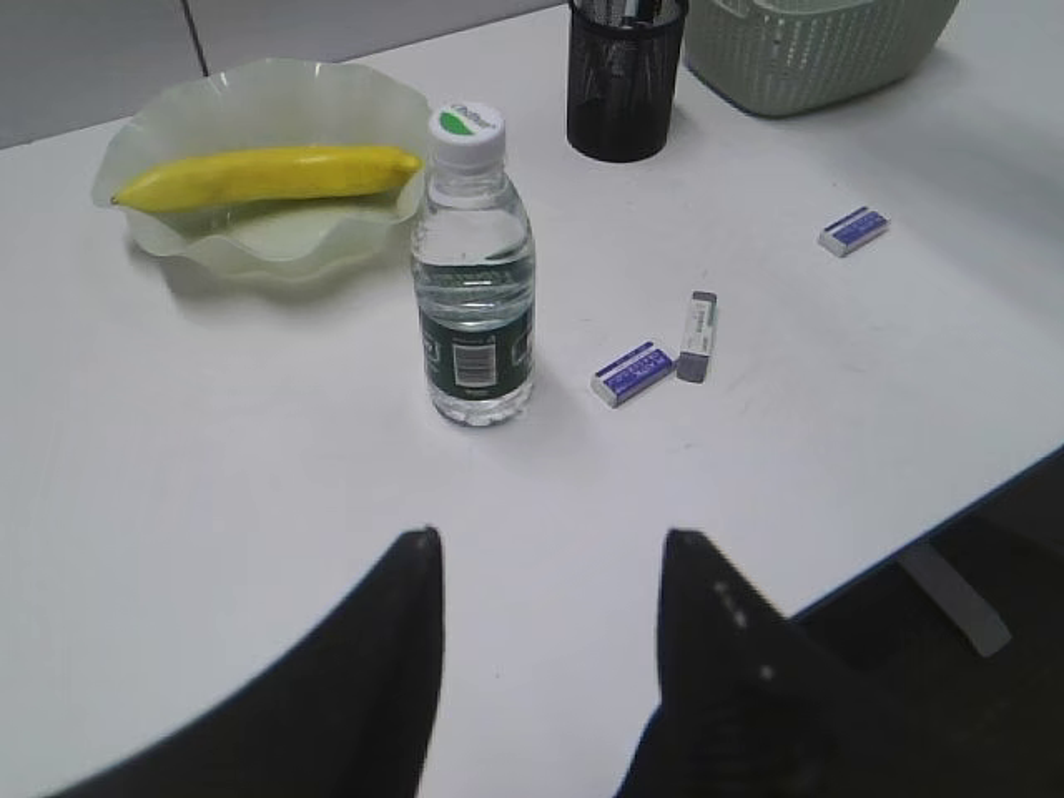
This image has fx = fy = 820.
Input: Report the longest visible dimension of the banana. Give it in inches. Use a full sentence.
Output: Based on the photo, the length of the banana is estimated at 7.2 in.
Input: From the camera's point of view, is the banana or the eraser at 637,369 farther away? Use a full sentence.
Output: Checking the eraser at 637,369 against the banana, the farther from the camera turns out to be the banana.
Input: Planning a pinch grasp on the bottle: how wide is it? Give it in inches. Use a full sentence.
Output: From the image, the width of the bottle is estimated at 2.2 in.
